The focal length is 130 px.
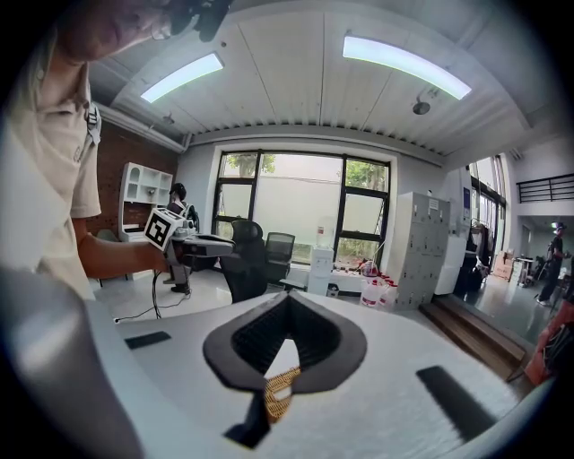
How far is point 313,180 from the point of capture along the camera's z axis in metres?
2.55

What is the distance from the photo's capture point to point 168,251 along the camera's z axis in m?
0.22

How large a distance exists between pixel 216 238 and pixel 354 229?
2626 mm

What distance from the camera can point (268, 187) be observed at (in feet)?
8.85

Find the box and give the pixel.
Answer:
[281, 391]

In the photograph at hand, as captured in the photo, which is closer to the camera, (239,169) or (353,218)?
(353,218)

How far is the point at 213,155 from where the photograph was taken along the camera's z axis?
2.56 m

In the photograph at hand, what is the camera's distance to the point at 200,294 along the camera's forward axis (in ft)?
5.71

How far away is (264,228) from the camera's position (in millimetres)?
2728

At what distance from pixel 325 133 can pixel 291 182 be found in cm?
110.3

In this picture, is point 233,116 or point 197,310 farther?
point 233,116

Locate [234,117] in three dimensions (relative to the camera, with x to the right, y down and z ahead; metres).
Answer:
(-0.968, -1.978, 1.984)

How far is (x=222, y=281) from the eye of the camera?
227.6 cm

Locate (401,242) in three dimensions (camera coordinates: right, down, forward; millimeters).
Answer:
(1786, 255, 1755)

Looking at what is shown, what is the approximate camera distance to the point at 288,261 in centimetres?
199.1

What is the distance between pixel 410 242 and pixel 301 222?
73.61 inches

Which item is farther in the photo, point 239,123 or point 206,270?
point 206,270

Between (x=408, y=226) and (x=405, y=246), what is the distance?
29.8cm
